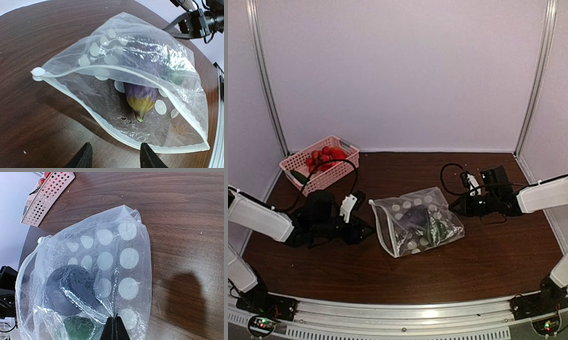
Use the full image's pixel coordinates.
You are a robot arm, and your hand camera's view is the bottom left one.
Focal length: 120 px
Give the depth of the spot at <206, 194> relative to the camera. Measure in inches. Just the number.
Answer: 4.7
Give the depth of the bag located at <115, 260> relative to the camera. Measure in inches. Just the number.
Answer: 6.7
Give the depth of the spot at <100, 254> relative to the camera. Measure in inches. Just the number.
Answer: 7.3
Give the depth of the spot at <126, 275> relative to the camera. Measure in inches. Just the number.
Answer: 6.2
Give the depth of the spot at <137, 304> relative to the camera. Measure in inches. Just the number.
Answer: 5.5
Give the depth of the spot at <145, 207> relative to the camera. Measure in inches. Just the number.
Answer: 6.8
